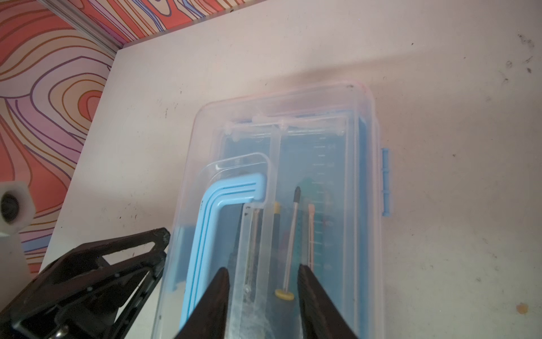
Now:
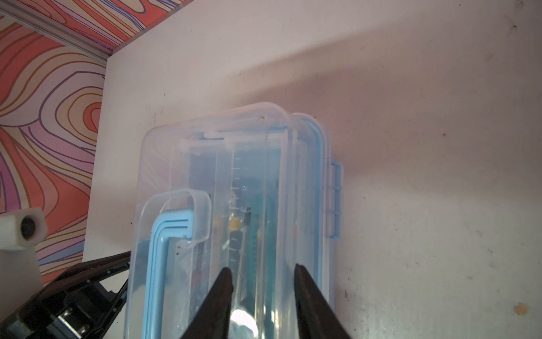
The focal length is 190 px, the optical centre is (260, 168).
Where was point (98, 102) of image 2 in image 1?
[98, 91]
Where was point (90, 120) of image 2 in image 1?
[85, 107]
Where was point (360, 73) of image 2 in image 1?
[381, 97]
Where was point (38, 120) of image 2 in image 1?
[28, 96]
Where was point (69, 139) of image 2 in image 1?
[58, 122]
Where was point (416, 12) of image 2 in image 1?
[429, 57]
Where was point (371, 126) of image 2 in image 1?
[390, 142]
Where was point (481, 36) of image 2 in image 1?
[481, 82]
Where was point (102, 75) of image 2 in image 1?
[108, 66]
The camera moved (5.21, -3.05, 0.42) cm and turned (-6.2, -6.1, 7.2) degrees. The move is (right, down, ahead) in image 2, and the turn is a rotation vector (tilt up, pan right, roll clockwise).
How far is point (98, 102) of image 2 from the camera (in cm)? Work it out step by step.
Same point in image 1: (98, 91)
Lens distortion: small
Without the rotation = (98, 91) rotated by (6.2, 6.1, -7.2) degrees = (115, 93)
Disparity in x = 115 − 98 = 17 px
Pixels from centre = 115 − 260 = -145 px
Depth = (focal length × move right − pixels from centre × move ahead) / disparity = (190 × 5.21 − (-145) × 0.42) / 17 = (989.9 − (-60.9)) / 17 = 1050.8 / 17 = 61.8 cm
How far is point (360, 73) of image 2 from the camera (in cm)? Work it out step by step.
Same point in image 1: (381, 97)
Lens distortion: small
Without the rotation = (381, 97) rotated by (6.2, 6.1, -7.2) degrees = (407, 47)
Disparity in x = 407 − 360 = 47 px
Pixels from centre = 407 − 260 = 147 px
Depth = (focal length × move right − pixels from centre × move ahead) / disparity = (190 × 5.21 − 147 × 0.42) / 47 = (989.9 − 61.74) / 47 = 928.16 / 47 = 19.7 cm
